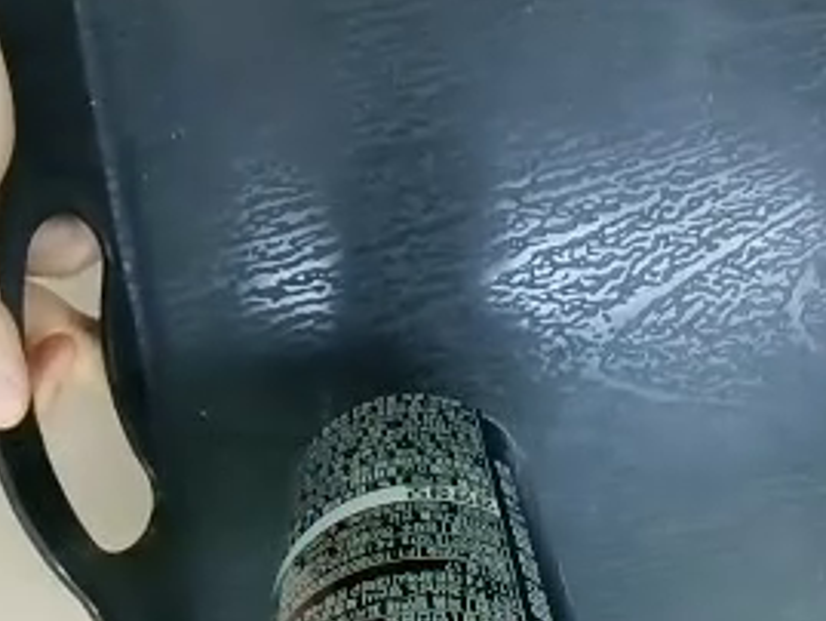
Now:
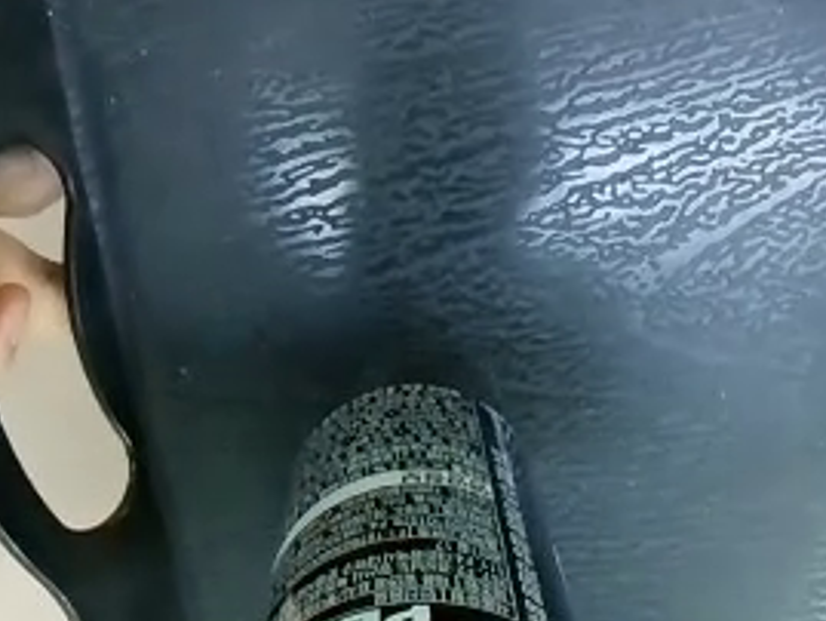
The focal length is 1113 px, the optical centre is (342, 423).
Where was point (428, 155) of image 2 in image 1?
[413, 225]
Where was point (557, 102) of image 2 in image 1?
[522, 180]
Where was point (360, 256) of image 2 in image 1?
[356, 312]
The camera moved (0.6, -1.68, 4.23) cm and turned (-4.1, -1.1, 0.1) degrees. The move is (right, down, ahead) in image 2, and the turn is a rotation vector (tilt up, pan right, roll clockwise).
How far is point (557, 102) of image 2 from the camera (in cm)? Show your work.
Same point in image 1: (522, 180)
Lens distortion: too large to triangulate
Depth ≈ 24.1 cm
